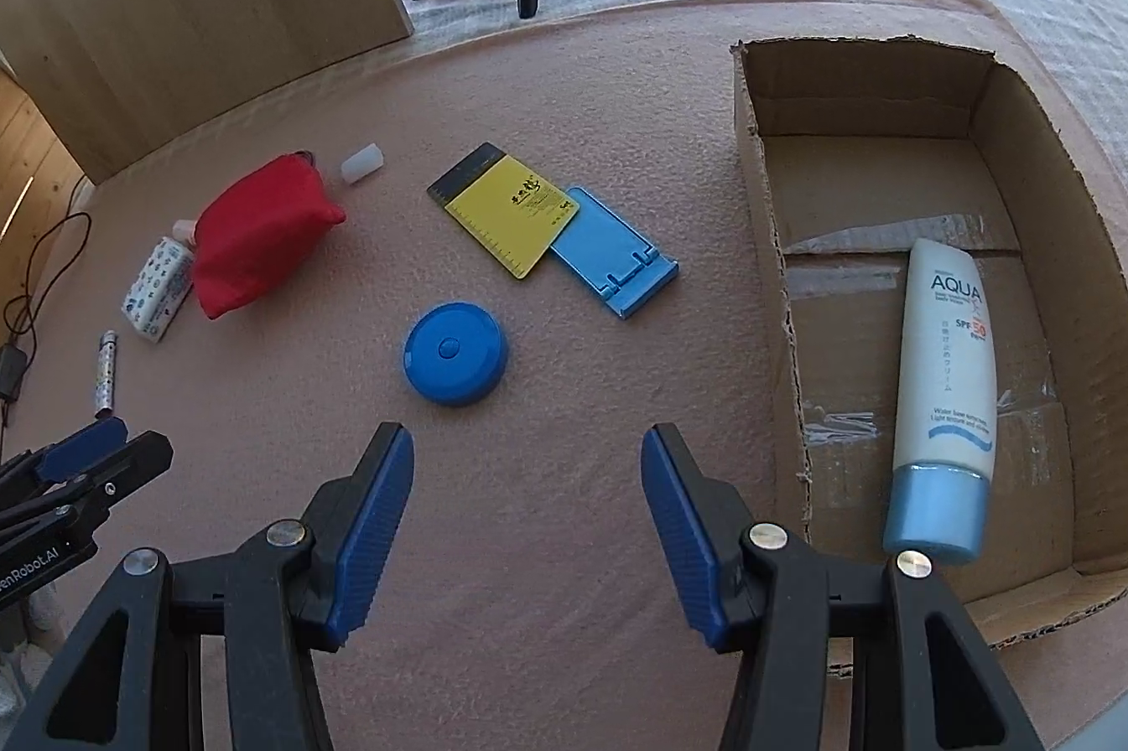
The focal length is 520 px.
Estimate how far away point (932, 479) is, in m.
0.128
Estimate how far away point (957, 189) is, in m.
0.203
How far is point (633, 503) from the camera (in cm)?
19.6
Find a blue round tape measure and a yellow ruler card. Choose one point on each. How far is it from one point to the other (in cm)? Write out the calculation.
Blue round tape measure: pixel (454, 360), depth ≈ 23.5 cm
Yellow ruler card: pixel (511, 209), depth ≈ 28.0 cm
Offset in the image plane ≈ 8.1 cm
Depth offset = 28.0 - 23.5 = 4.5 cm
Straight-line distance = sqrt(offset in the image plane^2 + depth offset^2) = sqrt(8.1^2 + 4.5^2) = 9.3 cm
